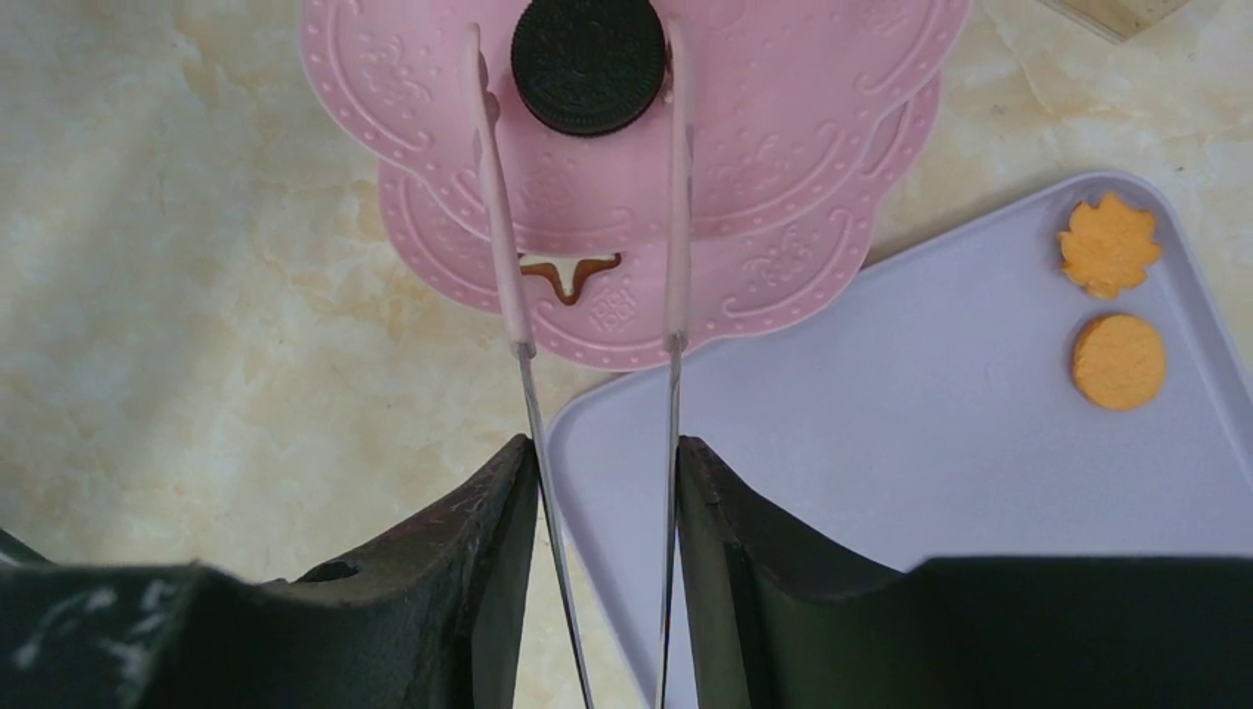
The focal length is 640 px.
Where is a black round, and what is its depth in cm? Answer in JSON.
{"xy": [587, 62], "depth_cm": 18.7}
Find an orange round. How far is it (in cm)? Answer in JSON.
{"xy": [1117, 361], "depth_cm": 28.8}
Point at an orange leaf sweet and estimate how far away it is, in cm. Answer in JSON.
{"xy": [1108, 242], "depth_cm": 27.9}
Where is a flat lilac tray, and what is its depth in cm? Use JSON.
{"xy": [916, 429], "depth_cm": 30.0}
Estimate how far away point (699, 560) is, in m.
0.100
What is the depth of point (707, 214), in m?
0.182
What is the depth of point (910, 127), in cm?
27.8
